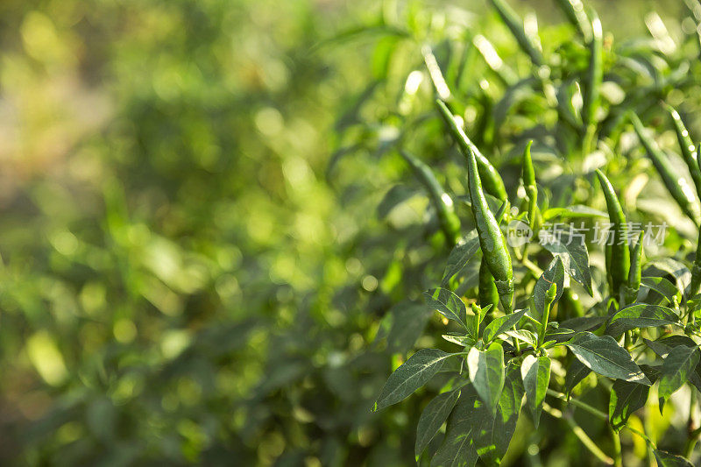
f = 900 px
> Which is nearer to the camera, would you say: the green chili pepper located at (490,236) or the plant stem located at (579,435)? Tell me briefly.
the green chili pepper
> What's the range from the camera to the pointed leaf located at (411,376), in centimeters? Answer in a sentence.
It's about 40 centimeters away.
